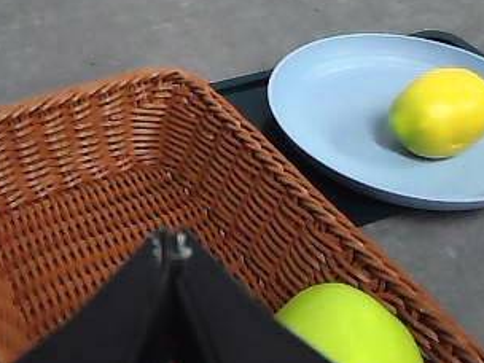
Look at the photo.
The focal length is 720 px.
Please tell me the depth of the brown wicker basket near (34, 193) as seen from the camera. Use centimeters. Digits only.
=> 45.0
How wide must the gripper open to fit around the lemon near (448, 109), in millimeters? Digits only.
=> 68
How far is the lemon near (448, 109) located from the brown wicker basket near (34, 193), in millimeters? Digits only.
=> 272
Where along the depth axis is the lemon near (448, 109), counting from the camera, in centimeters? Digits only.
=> 47.3
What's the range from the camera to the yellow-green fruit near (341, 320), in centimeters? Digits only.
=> 30.3
